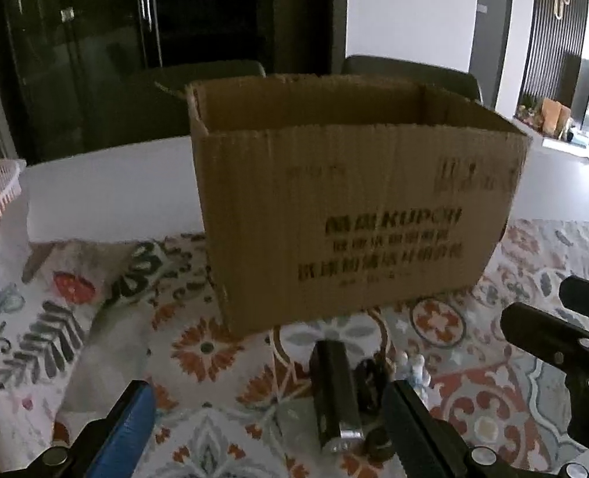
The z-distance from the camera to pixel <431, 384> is 0.224 m.
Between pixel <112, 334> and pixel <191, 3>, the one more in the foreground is pixel <112, 334>.
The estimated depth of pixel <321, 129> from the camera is 0.171 m.
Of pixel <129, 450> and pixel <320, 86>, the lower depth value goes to pixel <129, 450>.
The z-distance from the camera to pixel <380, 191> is 0.204 m.
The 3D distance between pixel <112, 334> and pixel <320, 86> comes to 0.271 m.
